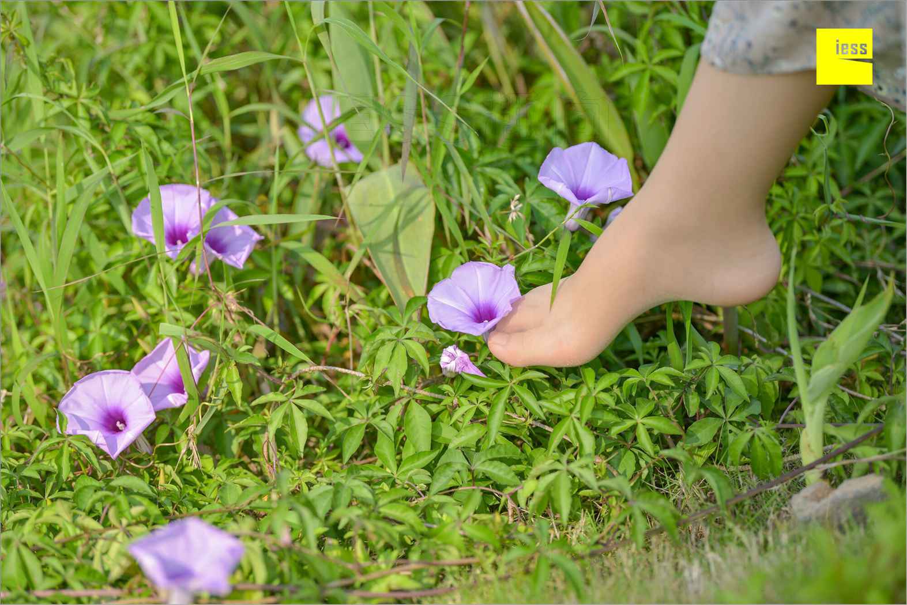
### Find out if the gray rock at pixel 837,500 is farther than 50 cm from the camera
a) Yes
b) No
a

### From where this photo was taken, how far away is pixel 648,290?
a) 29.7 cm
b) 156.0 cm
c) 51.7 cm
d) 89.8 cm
d

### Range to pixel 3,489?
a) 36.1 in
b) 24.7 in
a

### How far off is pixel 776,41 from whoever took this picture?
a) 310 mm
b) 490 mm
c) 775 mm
c

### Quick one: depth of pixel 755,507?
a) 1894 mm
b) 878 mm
b

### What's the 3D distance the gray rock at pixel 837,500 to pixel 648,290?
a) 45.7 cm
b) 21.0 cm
b

